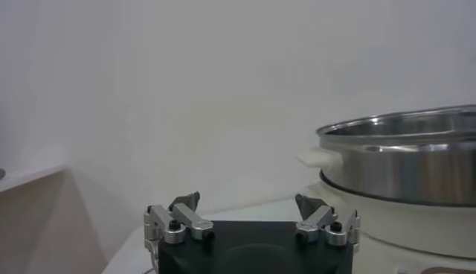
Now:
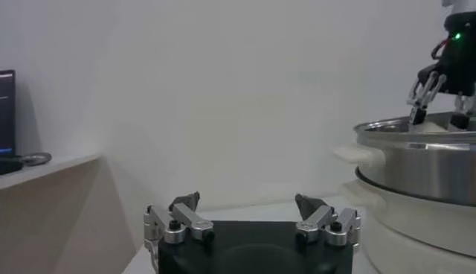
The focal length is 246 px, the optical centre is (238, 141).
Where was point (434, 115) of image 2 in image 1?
[394, 114]
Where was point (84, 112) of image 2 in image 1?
[44, 122]
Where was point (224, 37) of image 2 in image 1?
[191, 40]
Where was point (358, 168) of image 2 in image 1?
[321, 171]
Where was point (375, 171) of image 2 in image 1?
[335, 174]
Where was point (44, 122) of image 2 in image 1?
out of view
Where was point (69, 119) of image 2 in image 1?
[27, 129]
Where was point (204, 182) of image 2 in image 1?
[177, 189]
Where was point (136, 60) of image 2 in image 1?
[99, 65]
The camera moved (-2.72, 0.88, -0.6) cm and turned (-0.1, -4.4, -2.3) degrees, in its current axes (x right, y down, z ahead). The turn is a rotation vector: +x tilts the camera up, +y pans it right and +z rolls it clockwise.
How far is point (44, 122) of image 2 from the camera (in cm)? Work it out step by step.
Same point in image 1: out of view, so can't triangulate
Depth ≈ 71.3 cm
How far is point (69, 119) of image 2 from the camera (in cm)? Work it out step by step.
Same point in image 1: (27, 129)
Lens distortion: small
Without the rotation = (27, 129) rotated by (0.1, 4.4, 2.3) degrees = (58, 122)
Shift in x = 58 - 69 = -11 px
Pixels from centre = 58 - 238 = -180 px
Depth = (focal length · move right - pixels from centre · move ahead) / shift = (246 · (-2.72) - (-180) · (-0.6)) / (-11) = (-669.12 - 108) / (-11) = -777.12 / (-11) = 70.6 cm
